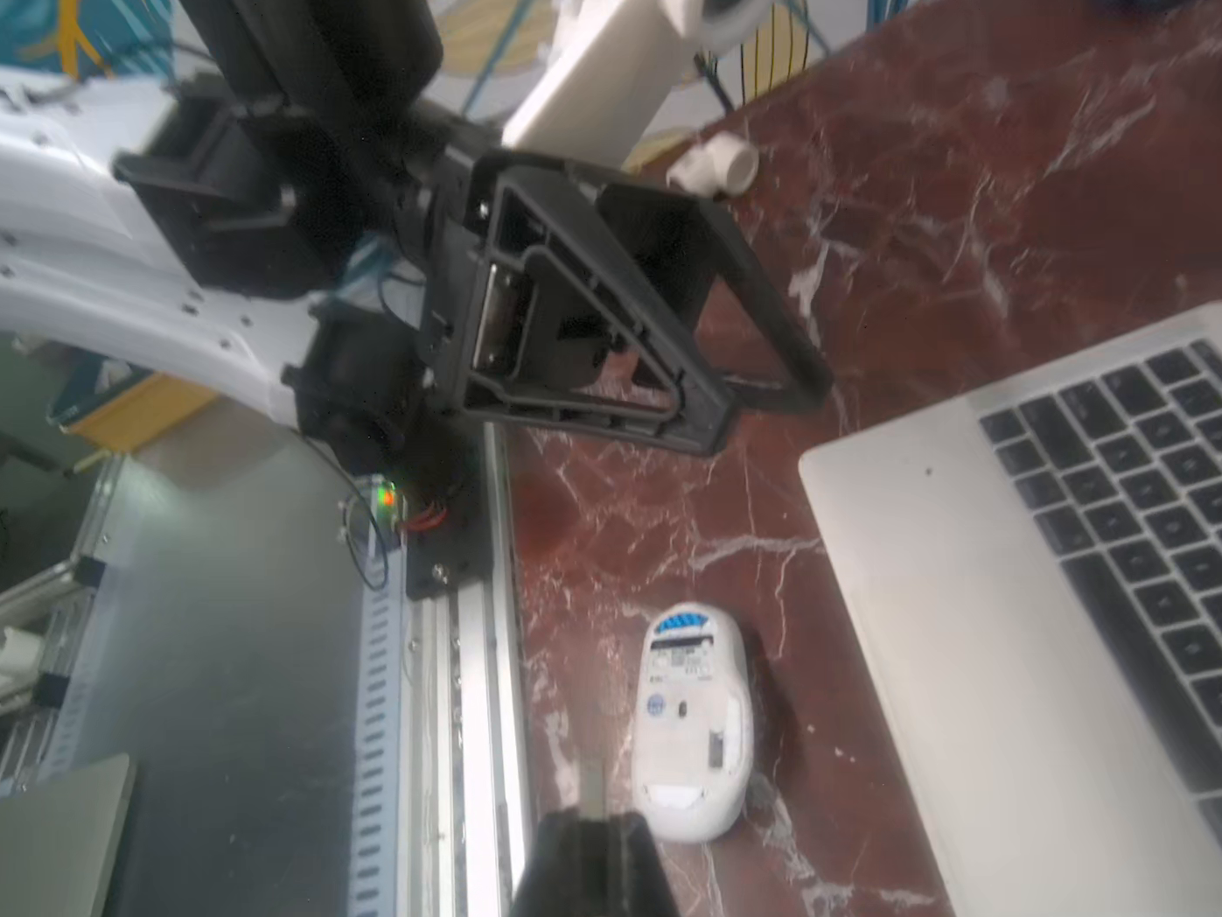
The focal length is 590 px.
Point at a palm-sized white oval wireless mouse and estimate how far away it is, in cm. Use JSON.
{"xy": [691, 755], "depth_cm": 28.5}
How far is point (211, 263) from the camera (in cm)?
25.3
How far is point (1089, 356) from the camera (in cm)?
30.7
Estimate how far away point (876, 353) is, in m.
0.370
